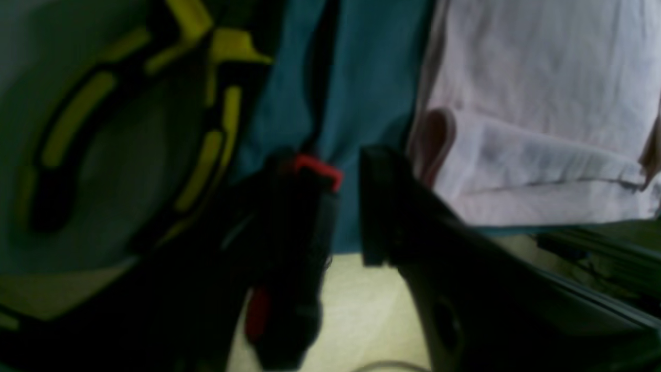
The actual distance between the spot at pixel (226,130) and the spot at pixel (349,227) is close to 9.4 centimeters.
The picture puts the spot at pixel (292,21) at a depth of 11.6 centimeters.
The spot at pixel (349,227) has a depth from the camera of 17.1 centimeters.
In this image, the depth of the spot at pixel (72,218) is roughly 10.7 centimeters.
The estimated depth of the spot at pixel (557,121) from the camera is 25.4 centimeters.
In terms of distance to the camera, between the spot at pixel (226,130) and the spot at pixel (498,215) the larger belongs to the spot at pixel (498,215).
Measured point to point, the spot at pixel (72,218) and the spot at pixel (557,121) are 34.4 centimeters apart.
